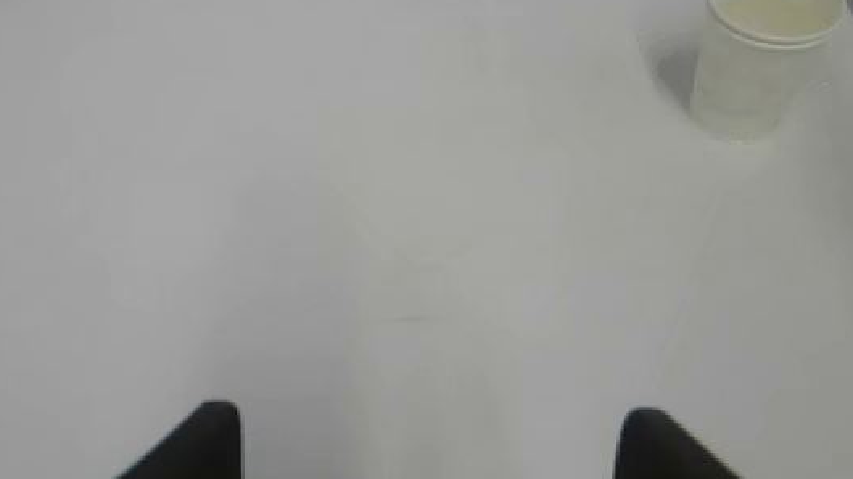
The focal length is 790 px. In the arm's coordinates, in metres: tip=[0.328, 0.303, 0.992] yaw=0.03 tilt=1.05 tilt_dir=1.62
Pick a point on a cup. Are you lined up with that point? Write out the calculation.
Cup: at (766, 45)
Going straight down, the gripper lands: below the picture
Gap right in the picture ≈ 0.170 m
Gap up in the picture ≈ 0.289 m
Picture right, in the arm's axes = (cos(yaw), sin(yaw)) = (cos(0.03), sin(0.03)) = (1.000, 0.030)
Picture up, in the arm's axes = (-sin(yaw), cos(yaw)) = (-0.030, 1.000)
Move = gap right * picture right + gap up * picture up = 0.170 * (1.000, 0.030) + 0.289 * (-0.030, 1.000) = (0.161, 0.294) m
Target = tip + move = (0.328, 0.303) + (0.161, 0.294) = (0.489, 0.597) m
Distance to move = sqrt(0.161^2 + 0.294^2) = 0.335 m
Lined up (within 0.02 m)? 0.335 >= 0.02, so no
